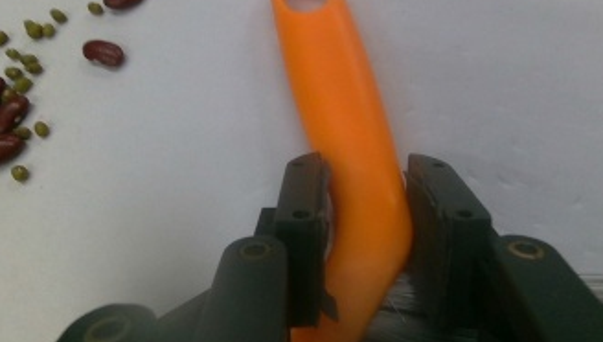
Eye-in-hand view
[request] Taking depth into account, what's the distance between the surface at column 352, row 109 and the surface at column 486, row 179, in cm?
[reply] About 4.8 centimeters.
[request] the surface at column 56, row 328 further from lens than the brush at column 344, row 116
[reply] Yes.
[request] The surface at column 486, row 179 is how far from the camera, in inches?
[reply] About 4.4 inches.
